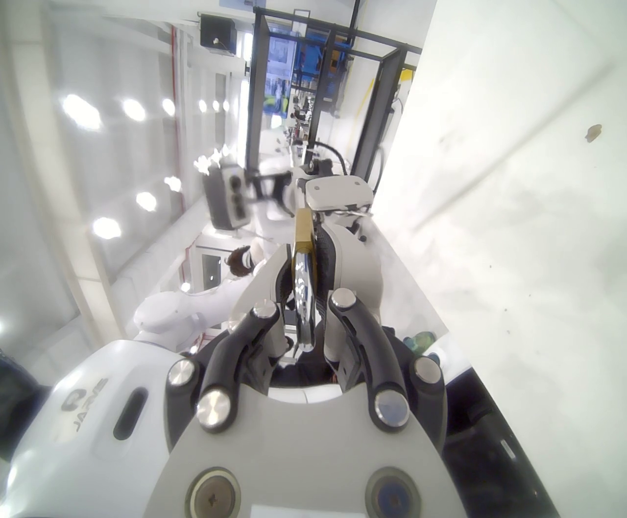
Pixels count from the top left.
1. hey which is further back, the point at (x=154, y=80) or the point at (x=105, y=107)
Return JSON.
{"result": "point at (x=154, y=80)"}
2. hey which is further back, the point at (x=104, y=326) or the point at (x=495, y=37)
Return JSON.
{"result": "point at (x=104, y=326)"}
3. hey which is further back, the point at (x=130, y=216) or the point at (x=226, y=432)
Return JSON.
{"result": "point at (x=130, y=216)"}
